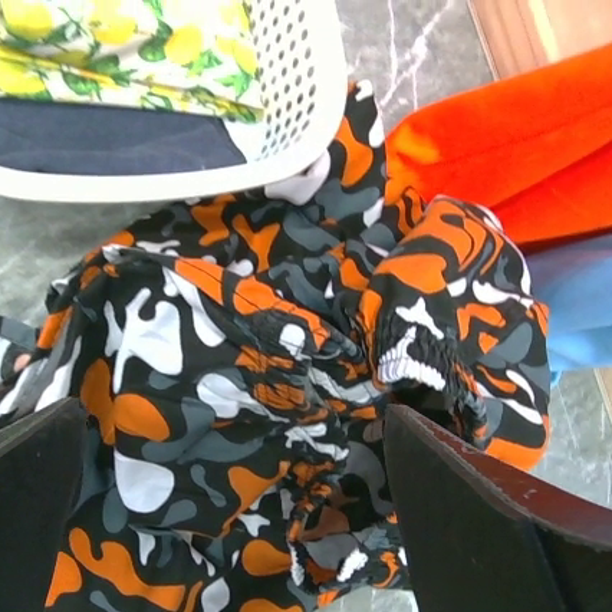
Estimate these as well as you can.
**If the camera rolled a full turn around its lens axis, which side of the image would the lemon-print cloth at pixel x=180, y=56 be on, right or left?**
Left.

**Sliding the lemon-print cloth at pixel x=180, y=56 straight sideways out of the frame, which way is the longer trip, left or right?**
Right.

